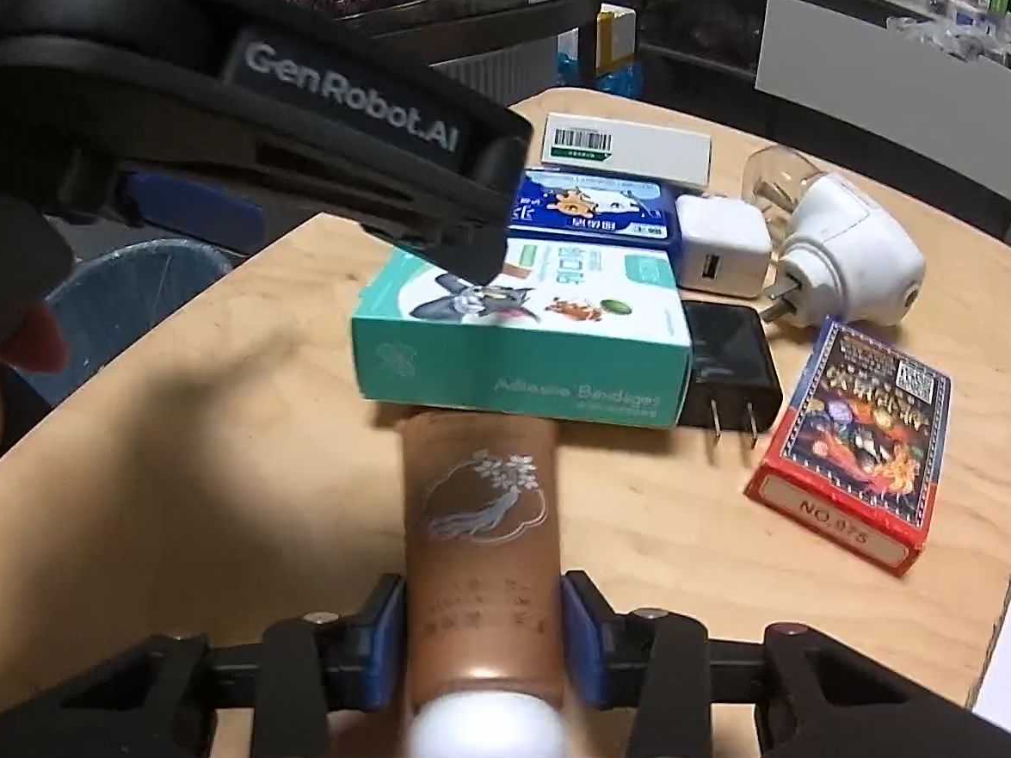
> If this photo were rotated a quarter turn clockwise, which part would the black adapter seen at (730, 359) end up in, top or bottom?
Bottom.
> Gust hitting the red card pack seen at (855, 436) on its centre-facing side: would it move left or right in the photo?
Right.
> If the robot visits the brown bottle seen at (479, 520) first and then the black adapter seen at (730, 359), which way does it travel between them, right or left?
Right.
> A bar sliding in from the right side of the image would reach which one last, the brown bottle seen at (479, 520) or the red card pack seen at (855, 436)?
The brown bottle.
